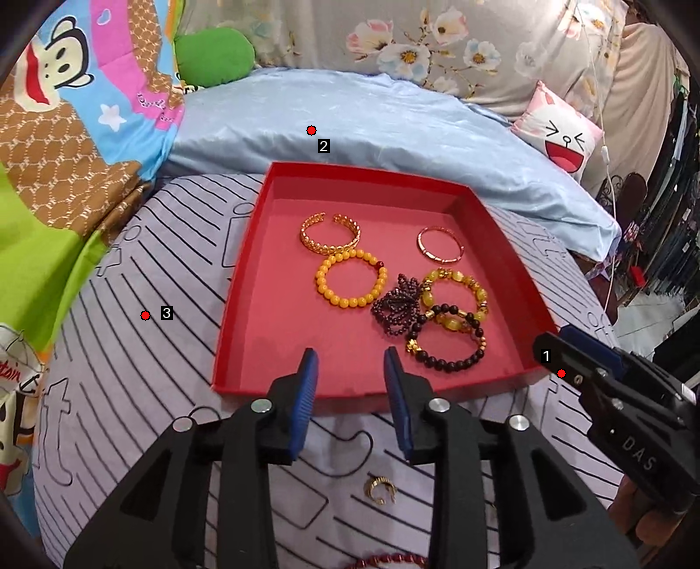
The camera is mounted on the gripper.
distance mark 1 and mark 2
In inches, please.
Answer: 17.1 inches
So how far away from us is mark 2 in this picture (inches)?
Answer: 14.8 inches
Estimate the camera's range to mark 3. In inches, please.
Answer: 6.9 inches
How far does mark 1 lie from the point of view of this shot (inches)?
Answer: 4.1 inches
